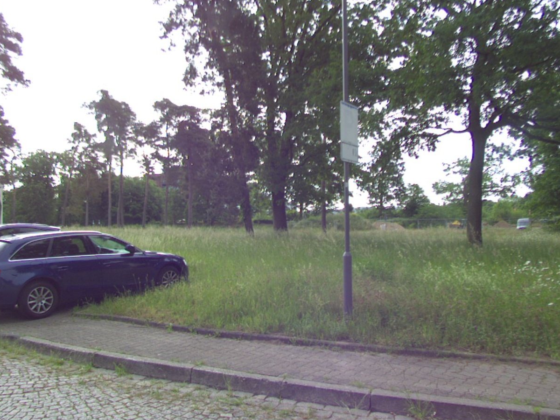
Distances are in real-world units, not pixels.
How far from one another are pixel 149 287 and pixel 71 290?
54.3 inches

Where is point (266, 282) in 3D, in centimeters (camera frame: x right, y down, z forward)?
(-24, 117, 771)

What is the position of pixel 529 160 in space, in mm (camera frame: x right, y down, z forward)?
(23858, -4585, 47431)

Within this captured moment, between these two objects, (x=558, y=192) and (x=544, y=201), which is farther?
(x=558, y=192)

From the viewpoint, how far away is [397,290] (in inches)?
258

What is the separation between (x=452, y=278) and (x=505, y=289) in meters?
0.72

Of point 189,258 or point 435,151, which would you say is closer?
point 189,258

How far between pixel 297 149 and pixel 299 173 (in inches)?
174

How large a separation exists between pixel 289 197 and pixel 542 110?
18.7 m

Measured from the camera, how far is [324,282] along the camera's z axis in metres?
7.21

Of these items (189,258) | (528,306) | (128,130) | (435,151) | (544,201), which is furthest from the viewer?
(128,130)

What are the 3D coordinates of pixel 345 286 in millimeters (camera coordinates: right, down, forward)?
(925, 1081, 6861)

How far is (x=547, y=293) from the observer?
6.32 m

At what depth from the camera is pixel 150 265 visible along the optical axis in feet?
30.6

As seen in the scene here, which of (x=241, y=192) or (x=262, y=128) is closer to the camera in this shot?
(x=241, y=192)

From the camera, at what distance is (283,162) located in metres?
35.8

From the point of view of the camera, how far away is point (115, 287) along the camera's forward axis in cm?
745

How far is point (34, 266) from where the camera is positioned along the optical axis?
24.6 ft

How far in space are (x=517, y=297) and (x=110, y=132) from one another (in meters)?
61.6

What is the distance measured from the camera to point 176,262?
32.2 feet

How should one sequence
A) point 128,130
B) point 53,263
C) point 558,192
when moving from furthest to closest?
point 128,130
point 558,192
point 53,263

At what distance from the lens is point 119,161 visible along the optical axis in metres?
63.7

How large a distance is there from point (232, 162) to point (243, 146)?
1.38m
